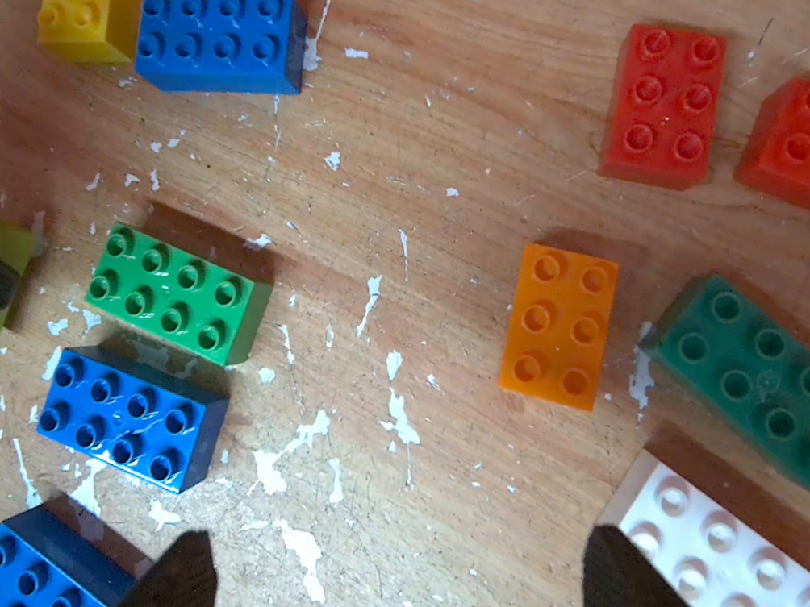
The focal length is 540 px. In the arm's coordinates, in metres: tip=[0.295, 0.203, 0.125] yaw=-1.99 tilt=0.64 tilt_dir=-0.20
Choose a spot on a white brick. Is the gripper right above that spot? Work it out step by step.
White brick: at (725, 569)
Where the gripper would land: (453, 446)
Error right in the image ≈ 0.085 m
Error up in the image ≈ -0.028 m
Image right, in the arm's axes = (cos(yaw), sin(yaw)) = (cos(-1.99), sin(-1.99)) = (-0.407, -0.913)
Image up, in the arm's axes = (-sin(yaw), cos(yaw)) = (0.913, -0.407)
Move = error right × image right + error up × image up = 0.085 × (-0.407, -0.913) + (-0.028) × (0.913, -0.407) = (-0.060, -0.066) m
New position = tip + move = (0.295, 0.203) + (-0.060, -0.066) = (0.235, 0.137) m
Distance to move = √((-0.060)² + (-0.066)²) = 0.089 m
Lined up (within 0.02 m)? 0.089 ≥ 0.02, so no
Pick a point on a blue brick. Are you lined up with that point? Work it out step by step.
Blue brick: at (45, 595)
Where the gripper would land: (453, 446)
Error right in the image ≈ -0.151 m
Error up in the image ≈ -0.052 m
Image right, in the arm's axes = (cos(yaw), sin(yaw)) = (cos(-1.99), sin(-1.99)) = (-0.407, -0.913)
Image up, in the arm's axes = (-sin(yaw), cos(yaw)) = (0.913, -0.407)
Move = error right × image right + error up × image up = -0.151 × (-0.407, -0.913) + (-0.052) × (0.913, -0.407) = (0.014, 0.159) m
New position = tip + move = (0.295, 0.203) + (0.014, 0.159) = (0.309, 0.362) m
Distance to move = √(0.014² + 0.159²) = 0.160 m
Lined up (within 0.02 m)? 0.160 ≥ 0.02, so no
